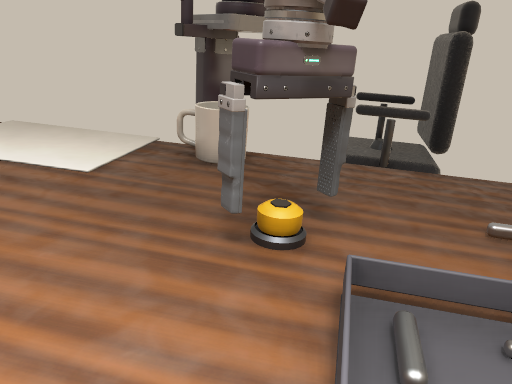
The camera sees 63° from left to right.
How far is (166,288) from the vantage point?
0.345 metres

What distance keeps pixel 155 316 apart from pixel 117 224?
0.171m

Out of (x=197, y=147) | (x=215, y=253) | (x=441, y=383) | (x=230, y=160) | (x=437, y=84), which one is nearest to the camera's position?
(x=441, y=383)

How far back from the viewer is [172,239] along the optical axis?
1.404ft

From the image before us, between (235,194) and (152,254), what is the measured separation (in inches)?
3.86

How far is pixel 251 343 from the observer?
0.289 metres

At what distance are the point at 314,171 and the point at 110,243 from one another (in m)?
0.374

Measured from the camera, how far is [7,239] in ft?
1.332

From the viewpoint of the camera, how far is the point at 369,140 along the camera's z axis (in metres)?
2.187

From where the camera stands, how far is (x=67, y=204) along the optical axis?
0.495 metres

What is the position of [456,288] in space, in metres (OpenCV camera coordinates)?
(0.152, 0.073, 0.318)

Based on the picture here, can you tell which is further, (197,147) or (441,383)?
(197,147)

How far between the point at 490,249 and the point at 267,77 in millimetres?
308

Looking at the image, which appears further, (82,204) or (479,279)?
(82,204)

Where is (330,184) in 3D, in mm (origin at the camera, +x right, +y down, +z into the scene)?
(80, -8, 452)

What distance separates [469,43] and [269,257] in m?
1.592

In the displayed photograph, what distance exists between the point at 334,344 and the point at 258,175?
15.04 inches

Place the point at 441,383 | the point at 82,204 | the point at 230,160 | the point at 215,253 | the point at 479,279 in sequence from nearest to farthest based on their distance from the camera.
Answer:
1. the point at 441,383
2. the point at 479,279
3. the point at 230,160
4. the point at 215,253
5. the point at 82,204

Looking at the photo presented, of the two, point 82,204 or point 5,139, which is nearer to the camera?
point 82,204

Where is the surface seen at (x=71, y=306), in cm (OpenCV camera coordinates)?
(-13.9, 8.6, 31.5)

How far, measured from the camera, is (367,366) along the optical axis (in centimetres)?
26.7

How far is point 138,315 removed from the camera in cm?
31.0

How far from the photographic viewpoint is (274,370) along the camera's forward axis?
26.7 cm
